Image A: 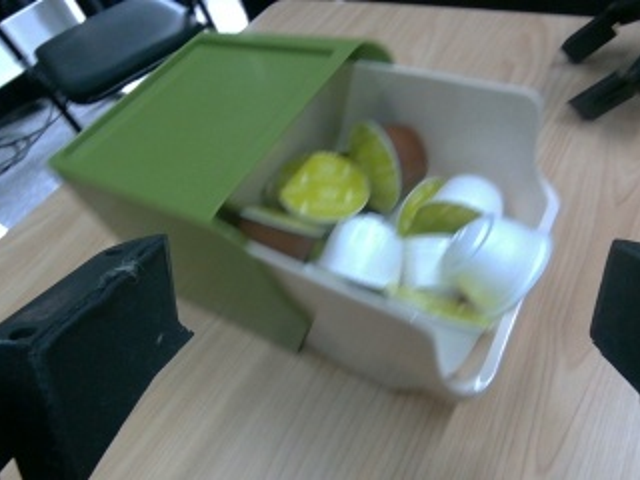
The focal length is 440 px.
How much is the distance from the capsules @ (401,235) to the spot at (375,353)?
Approximately 74 mm
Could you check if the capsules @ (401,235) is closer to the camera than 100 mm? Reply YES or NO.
NO
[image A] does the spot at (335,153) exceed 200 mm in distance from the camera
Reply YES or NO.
YES
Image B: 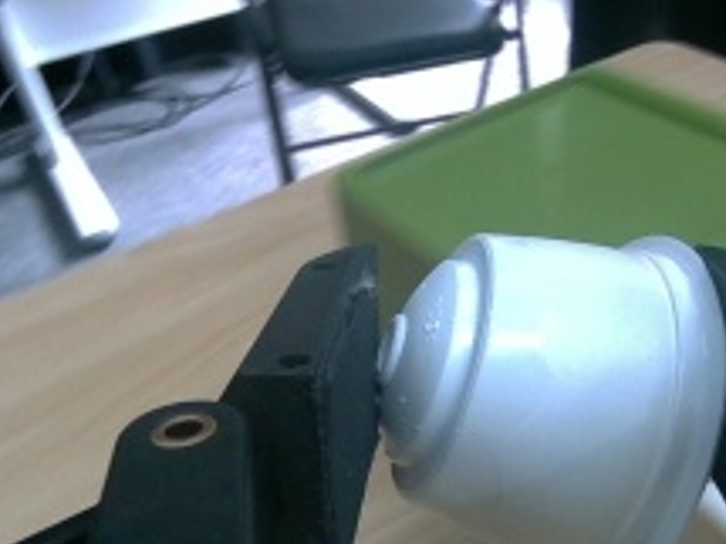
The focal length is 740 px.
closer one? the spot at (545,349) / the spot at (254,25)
The spot at (545,349)
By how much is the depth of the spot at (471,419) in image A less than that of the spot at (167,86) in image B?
1918 mm
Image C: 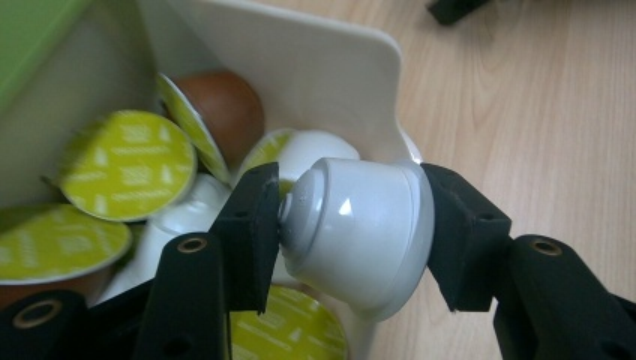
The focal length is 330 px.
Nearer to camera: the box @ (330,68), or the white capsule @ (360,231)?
The white capsule
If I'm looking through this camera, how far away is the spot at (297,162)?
Approximately 143 mm
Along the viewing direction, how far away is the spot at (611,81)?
Approximately 214 mm
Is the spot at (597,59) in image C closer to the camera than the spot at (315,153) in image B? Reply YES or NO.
YES
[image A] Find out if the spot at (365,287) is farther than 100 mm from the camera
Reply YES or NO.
YES
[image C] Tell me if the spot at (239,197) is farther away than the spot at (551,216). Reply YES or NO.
NO
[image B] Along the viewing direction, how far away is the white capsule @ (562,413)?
Approximately 80 mm
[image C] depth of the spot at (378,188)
Approximately 88 mm
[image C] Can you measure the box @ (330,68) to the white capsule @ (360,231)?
Approximately 76 mm
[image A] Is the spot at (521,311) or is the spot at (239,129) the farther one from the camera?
The spot at (521,311)
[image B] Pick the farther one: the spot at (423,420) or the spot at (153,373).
The spot at (153,373)
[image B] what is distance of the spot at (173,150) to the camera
Approximately 1849 mm
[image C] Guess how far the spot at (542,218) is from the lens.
Approximately 187 mm
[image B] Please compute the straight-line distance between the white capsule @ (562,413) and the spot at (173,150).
Approximately 1856 mm
